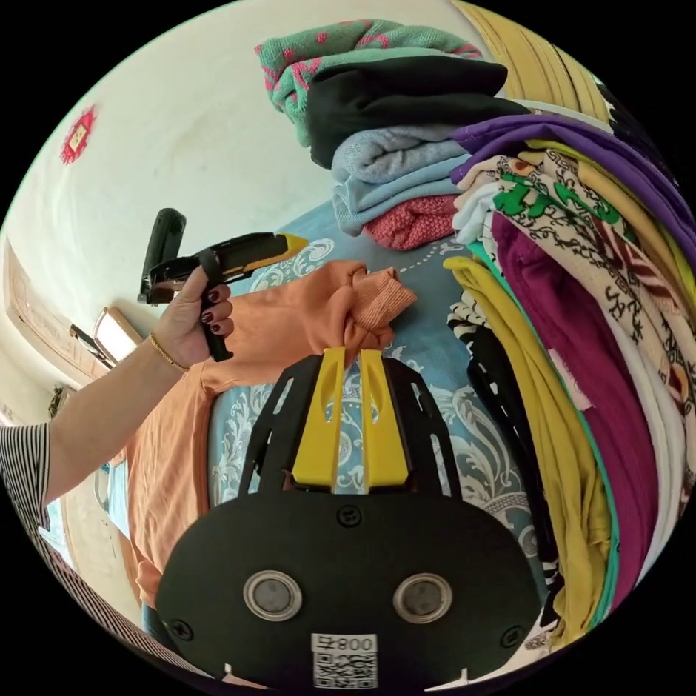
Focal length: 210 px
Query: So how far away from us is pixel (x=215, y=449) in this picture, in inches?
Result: It's 12.9 in away.
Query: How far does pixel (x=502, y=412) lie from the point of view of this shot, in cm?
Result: Roughly 16.5 cm.
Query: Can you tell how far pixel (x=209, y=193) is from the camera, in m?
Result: The depth is 0.588 m.
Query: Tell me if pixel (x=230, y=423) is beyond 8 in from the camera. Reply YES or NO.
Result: YES
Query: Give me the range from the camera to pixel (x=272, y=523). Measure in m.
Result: I'd say 0.040 m.
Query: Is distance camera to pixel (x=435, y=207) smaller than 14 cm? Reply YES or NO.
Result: NO
